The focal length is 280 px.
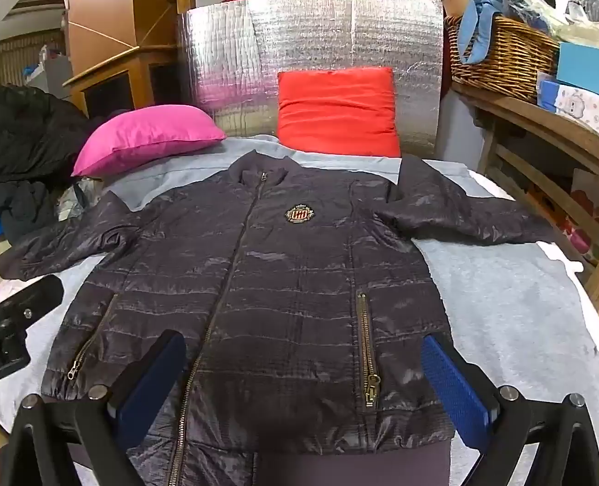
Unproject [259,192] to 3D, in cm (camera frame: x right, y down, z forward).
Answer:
(-8.0, -9.9, 55.2)

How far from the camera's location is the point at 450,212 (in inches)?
14.60

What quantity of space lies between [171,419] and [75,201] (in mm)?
678

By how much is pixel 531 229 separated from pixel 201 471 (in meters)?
0.608

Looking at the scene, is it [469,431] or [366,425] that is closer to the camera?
[469,431]

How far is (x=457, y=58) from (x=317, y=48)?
0.484m

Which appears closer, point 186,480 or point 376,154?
point 186,480

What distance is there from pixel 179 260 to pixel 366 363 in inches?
11.87

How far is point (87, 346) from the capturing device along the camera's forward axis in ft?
0.884

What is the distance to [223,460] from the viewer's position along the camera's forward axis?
18.2cm

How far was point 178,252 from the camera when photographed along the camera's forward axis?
416mm

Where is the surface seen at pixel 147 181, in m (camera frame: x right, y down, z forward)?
(-0.393, -0.161, 0.649)

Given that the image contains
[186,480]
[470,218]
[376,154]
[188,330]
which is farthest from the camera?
[376,154]

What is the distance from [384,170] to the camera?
26.26 inches

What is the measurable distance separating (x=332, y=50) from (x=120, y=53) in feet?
2.498

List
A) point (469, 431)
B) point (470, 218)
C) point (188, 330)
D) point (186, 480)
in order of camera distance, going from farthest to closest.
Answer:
point (470, 218) > point (188, 330) > point (186, 480) > point (469, 431)

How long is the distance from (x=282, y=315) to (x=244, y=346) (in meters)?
0.057

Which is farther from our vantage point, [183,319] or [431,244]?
[431,244]

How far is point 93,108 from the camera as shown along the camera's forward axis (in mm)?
817

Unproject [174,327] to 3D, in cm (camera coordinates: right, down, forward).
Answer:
(-14.4, 9.7, 29.5)

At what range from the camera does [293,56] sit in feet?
2.850

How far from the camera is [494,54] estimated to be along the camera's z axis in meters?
0.455

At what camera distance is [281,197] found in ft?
1.742
